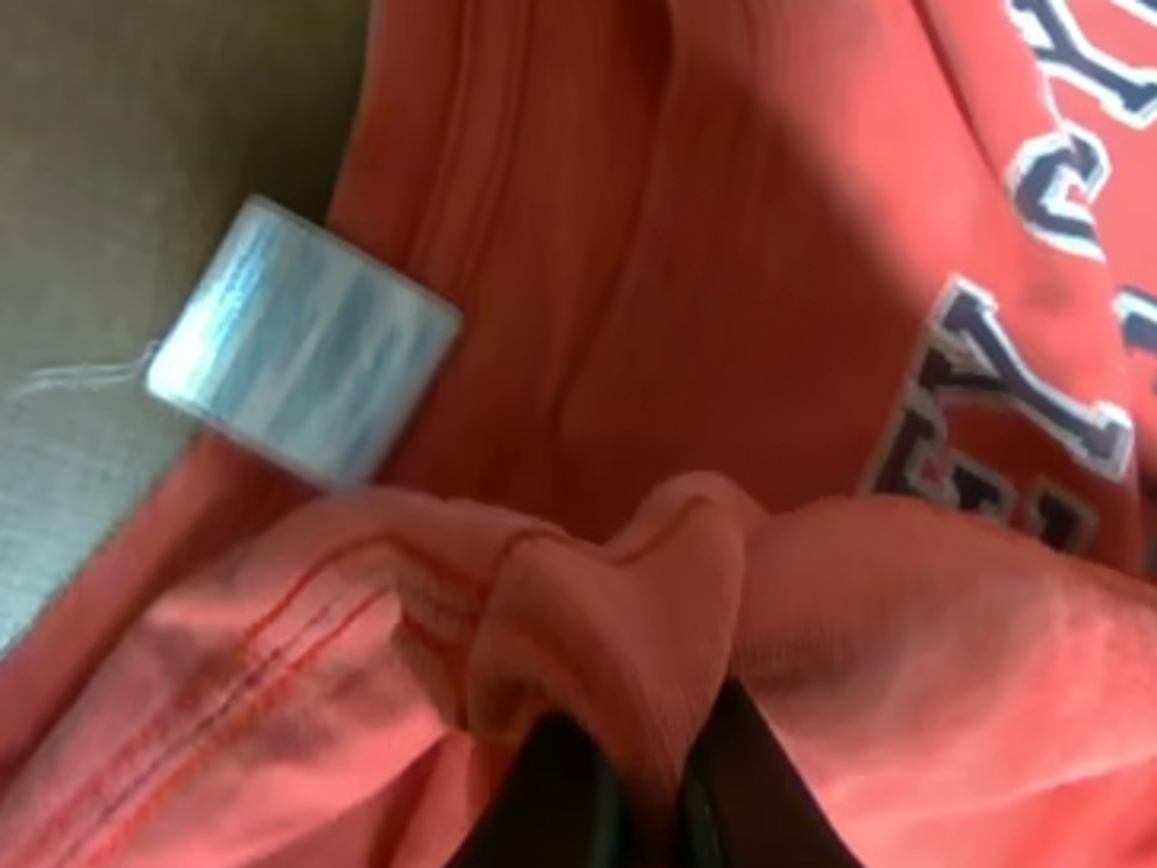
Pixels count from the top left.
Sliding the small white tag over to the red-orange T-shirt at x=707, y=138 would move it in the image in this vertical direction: up.
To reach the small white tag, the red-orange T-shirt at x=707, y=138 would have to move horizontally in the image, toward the left.
